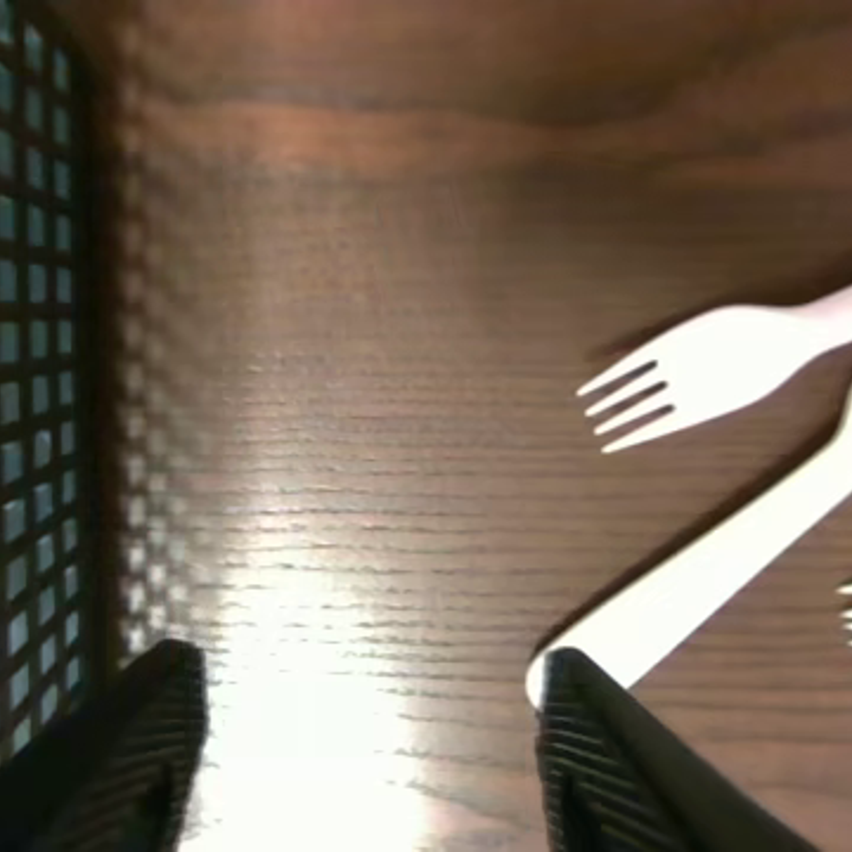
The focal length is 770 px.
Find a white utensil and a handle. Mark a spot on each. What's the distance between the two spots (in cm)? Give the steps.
White utensil: pixel (718, 363), depth ~ 19.6 cm
Handle: pixel (635, 628), depth ~ 20.8 cm
Gap in the image plane ~ 7.3 cm
Depth gap = 20.8 - 19.6 = 1.2 cm
Distance = sqrt(gap in the image plane**2 + depth gap**2) = sqrt(7.3**2 + 1.2**2) = 7.4 cm
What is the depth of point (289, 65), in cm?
19.5
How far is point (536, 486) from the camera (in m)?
0.205
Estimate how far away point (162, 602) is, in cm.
21.7
